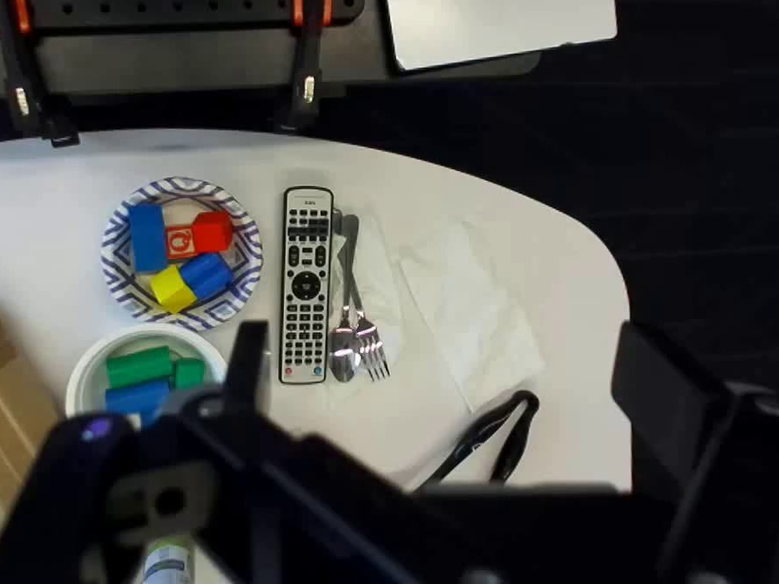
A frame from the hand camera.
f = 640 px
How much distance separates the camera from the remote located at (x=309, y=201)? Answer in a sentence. The remote located at (x=309, y=201) is at a depth of 64.2 centimetres.
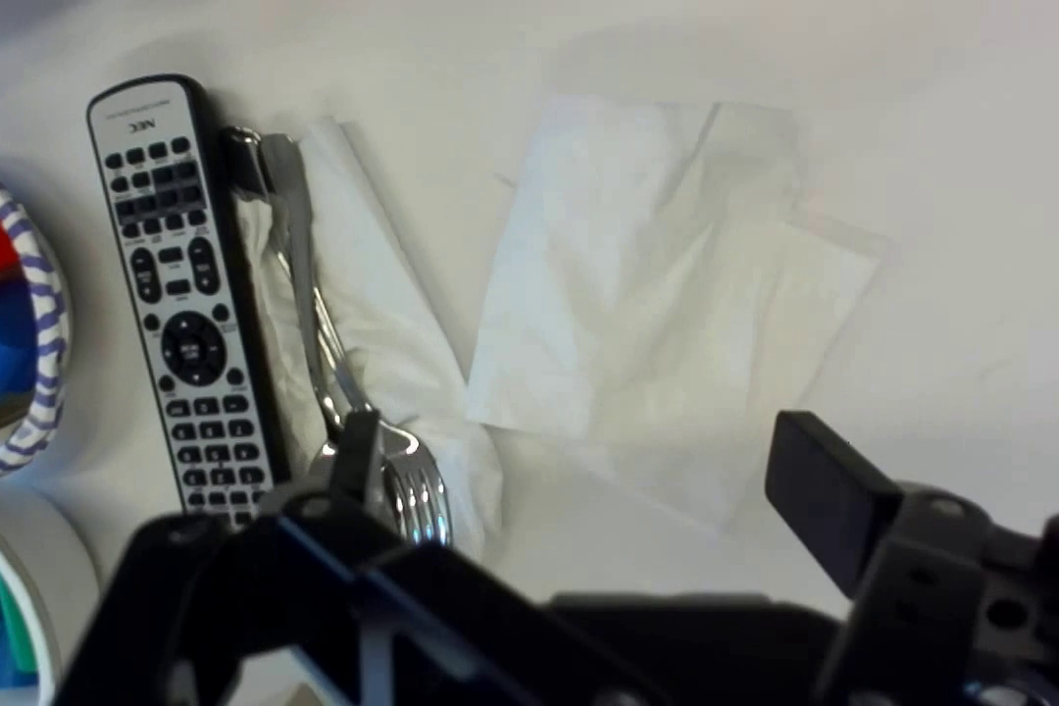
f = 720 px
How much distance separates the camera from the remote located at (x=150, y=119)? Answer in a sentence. The remote located at (x=150, y=119) is at a depth of 25.7 centimetres.
